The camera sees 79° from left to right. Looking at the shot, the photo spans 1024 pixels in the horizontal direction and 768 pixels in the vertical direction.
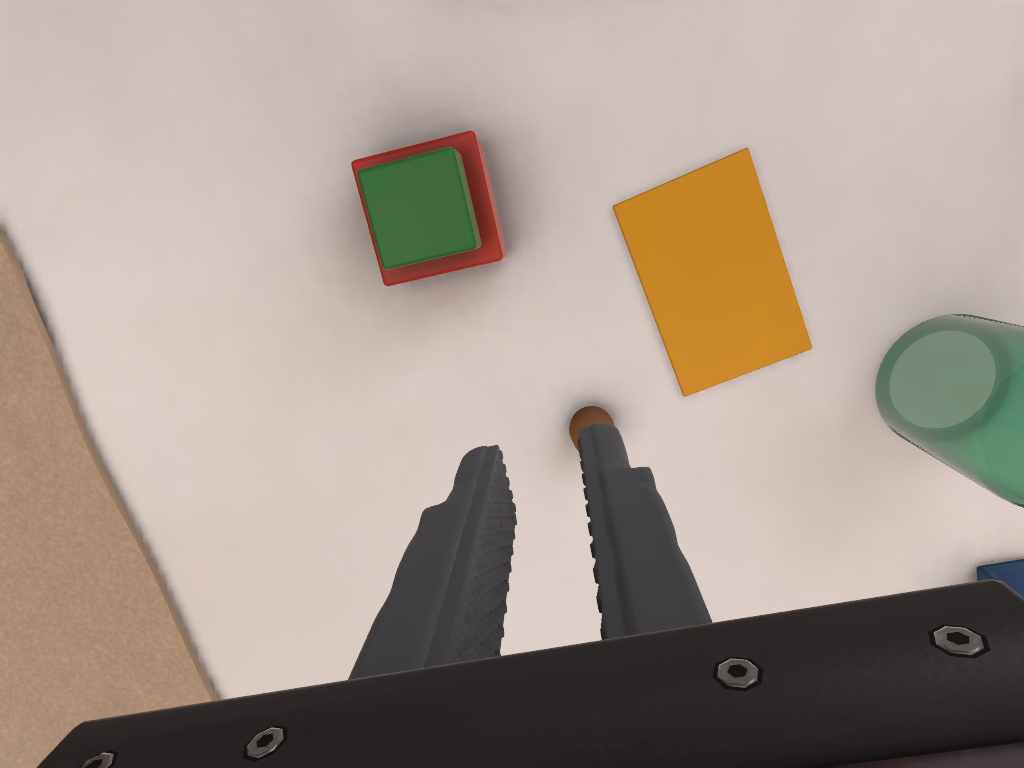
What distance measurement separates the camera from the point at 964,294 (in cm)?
29.2

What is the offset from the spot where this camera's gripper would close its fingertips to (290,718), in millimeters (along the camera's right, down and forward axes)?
(-35, 12, -113)

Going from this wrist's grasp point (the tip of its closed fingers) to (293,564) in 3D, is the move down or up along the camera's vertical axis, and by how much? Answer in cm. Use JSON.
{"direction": "down", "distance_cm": 7.5}

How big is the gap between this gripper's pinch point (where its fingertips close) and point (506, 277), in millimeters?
143

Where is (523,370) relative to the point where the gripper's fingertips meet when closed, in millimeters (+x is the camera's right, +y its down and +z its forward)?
(-4, -33, 131)

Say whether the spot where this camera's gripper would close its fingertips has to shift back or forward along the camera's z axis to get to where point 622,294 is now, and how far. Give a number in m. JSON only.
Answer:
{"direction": "forward", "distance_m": 0.118}

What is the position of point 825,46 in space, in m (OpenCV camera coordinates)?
(0.136, -0.146, 0.270)

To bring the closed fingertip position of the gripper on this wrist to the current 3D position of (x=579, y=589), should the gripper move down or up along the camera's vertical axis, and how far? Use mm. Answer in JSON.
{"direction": "down", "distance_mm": 87}

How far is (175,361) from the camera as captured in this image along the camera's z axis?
1.063 ft

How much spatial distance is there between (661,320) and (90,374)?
29.7 centimetres

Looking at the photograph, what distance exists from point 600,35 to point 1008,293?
223 mm

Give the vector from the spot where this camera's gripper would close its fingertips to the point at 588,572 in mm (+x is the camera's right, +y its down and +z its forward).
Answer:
(31, 76, 156)

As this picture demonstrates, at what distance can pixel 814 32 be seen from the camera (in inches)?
10.60

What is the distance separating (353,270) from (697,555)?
0.23 metres

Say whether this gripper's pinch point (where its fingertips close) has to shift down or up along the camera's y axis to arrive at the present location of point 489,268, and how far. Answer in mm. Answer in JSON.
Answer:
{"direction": "up", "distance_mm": 82}

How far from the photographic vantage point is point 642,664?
0.07m

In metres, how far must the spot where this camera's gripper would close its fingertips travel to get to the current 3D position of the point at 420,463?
0.16

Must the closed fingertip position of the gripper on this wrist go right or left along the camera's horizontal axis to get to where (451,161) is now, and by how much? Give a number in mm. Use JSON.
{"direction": "left", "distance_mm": 34}

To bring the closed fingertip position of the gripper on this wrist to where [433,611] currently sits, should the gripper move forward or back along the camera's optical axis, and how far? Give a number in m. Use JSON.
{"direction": "back", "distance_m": 0.080}

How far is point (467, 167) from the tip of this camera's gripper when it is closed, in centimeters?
14.5
